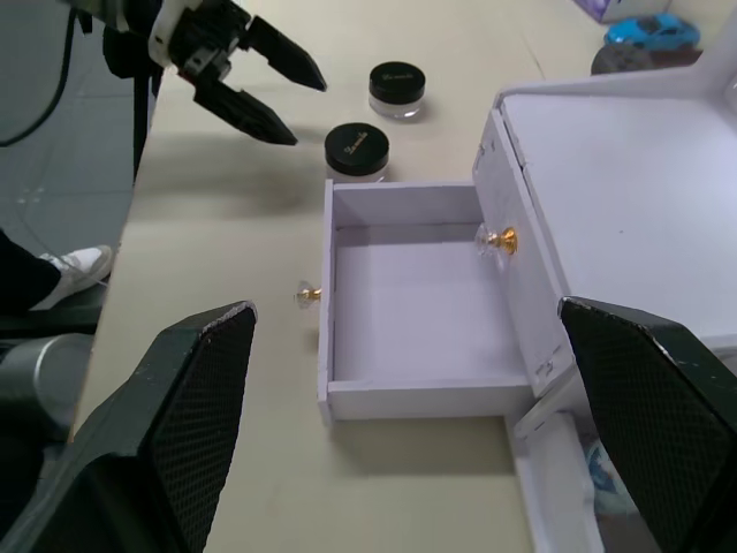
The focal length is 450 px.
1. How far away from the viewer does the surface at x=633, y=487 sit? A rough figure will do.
0.08m
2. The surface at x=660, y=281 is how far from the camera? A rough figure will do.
0.18m
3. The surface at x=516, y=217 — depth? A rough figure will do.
0.22m
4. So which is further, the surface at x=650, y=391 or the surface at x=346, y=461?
the surface at x=346, y=461
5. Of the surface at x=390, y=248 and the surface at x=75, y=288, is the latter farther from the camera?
yes
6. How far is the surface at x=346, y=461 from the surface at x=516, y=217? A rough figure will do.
0.16m
